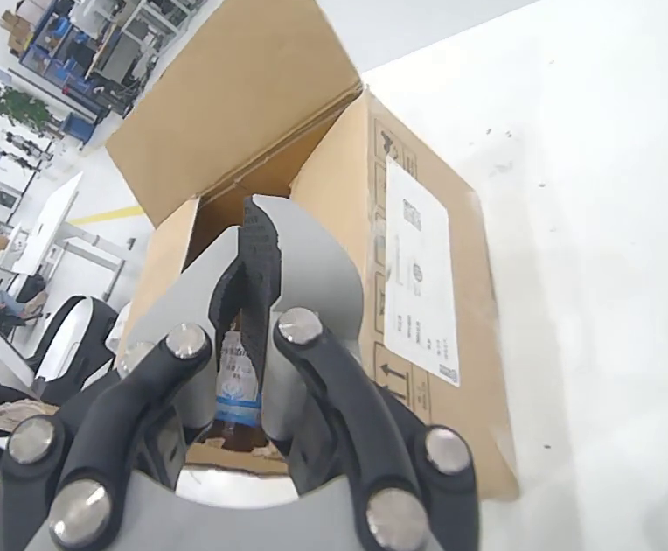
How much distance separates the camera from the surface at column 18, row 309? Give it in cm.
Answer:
Roughly 357.7 centimetres.
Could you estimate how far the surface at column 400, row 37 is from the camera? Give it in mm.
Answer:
Around 1608 millimetres.
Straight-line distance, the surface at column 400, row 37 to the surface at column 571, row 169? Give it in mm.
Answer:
1539 millimetres
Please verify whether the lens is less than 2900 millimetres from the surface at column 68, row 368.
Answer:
yes
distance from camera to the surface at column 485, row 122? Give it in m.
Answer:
I'd estimate 0.397 metres.
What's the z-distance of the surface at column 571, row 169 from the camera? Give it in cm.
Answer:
The surface at column 571, row 169 sits about 33.0 centimetres away.
